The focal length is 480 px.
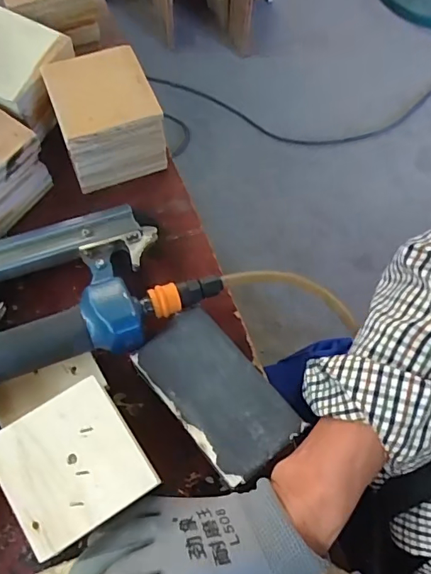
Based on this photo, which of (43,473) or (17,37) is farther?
(17,37)

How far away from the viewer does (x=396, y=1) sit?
158.3 cm

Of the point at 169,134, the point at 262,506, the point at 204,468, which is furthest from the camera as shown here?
the point at 169,134

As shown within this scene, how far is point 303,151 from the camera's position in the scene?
1.314 m

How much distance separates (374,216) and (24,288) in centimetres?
107.8

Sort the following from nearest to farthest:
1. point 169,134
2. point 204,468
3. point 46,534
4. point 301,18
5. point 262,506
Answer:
point 46,534 → point 262,506 → point 204,468 → point 169,134 → point 301,18

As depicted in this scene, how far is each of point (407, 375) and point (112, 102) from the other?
32.7 centimetres

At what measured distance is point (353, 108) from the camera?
1.685 meters

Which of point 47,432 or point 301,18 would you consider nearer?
point 47,432

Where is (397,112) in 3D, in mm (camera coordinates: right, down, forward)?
(617, -592, 1740)

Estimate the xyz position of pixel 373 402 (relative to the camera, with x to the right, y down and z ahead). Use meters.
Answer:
(0.106, 0.080, 0.326)

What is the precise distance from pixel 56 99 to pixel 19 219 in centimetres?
11.6

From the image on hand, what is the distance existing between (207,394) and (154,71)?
121.9cm

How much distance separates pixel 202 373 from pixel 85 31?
1.254ft

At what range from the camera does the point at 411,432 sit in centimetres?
32.4

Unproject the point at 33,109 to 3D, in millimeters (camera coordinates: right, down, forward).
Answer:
(-172, -165, 450)

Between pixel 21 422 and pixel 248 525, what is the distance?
17.2 centimetres

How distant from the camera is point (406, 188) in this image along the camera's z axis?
4.337ft

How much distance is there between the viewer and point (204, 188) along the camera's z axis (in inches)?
50.68

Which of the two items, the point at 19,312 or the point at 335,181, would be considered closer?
the point at 19,312

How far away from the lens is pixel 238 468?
1.177 ft

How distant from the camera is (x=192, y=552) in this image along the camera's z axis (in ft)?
0.966

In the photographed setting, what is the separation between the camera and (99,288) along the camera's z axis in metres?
0.390
